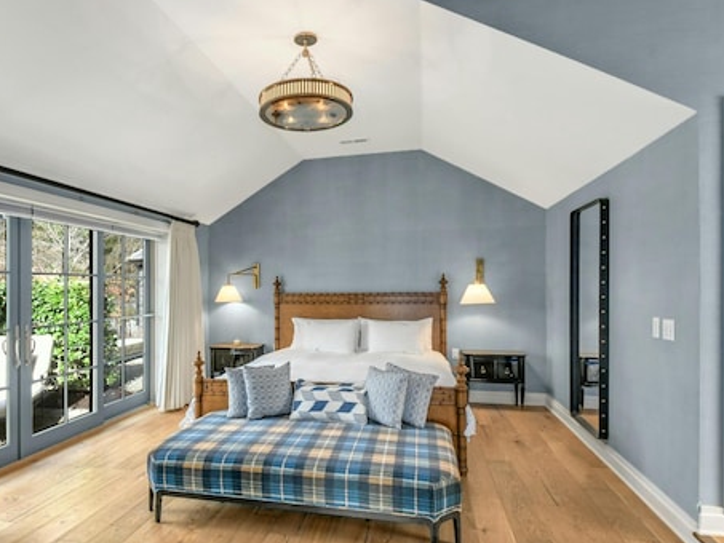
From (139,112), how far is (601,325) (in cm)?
361

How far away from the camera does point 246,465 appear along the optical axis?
8.13ft

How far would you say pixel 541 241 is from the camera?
536cm

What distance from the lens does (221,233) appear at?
585 cm

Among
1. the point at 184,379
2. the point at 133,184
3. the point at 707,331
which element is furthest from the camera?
the point at 184,379

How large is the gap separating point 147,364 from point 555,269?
434 centimetres

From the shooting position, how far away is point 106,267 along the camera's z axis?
14.4 feet

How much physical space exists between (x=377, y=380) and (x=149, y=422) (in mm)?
2562

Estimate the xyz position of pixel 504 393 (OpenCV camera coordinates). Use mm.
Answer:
(1495, 1317, 5299)

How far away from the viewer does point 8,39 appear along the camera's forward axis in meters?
2.25

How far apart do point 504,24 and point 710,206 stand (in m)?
1.38

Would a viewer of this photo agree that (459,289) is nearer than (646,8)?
No

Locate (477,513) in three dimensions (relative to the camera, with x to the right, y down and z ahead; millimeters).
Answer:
(645, 1383, 2769)

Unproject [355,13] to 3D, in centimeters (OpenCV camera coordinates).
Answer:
(-5, -145, 282)

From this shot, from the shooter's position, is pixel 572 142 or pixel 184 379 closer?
pixel 572 142

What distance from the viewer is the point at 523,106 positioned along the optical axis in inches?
133

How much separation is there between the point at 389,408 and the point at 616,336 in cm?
168

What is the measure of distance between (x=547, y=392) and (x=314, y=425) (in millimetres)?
3161

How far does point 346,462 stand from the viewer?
97.4 inches

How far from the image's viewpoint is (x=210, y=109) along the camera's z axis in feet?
12.4

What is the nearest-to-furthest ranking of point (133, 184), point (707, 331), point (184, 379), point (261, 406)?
point (707, 331) < point (261, 406) < point (133, 184) < point (184, 379)

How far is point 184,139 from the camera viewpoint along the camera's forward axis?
392 centimetres

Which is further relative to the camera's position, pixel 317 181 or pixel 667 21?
pixel 317 181
